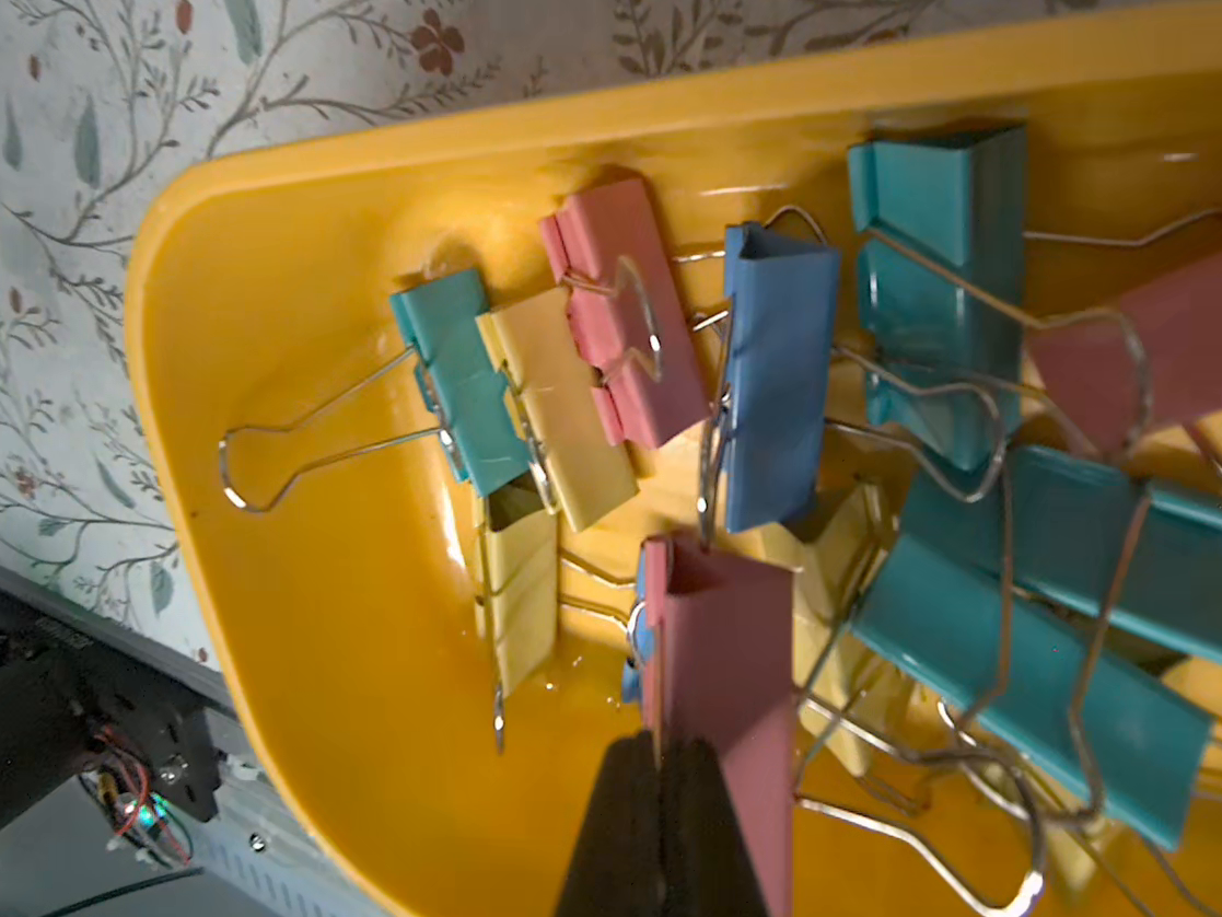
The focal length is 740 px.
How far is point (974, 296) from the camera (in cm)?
11.8
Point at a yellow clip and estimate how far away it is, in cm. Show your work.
Position in the image: (550, 379)
Opposite edges: (519, 301), (600, 519)
Size in pixels = √((600 - 519)² + (519 - 301)²) = 233 px
Real size ≈ 5.0 cm
Distance = focal length · real size / size in pixels = 740 · 5.0 / 233 = 15.9 cm
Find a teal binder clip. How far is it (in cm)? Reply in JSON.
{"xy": [937, 192], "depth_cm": 11.7}
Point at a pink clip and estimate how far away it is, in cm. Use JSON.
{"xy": [602, 232], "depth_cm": 14.6}
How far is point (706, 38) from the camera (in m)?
0.146
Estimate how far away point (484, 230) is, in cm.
17.9
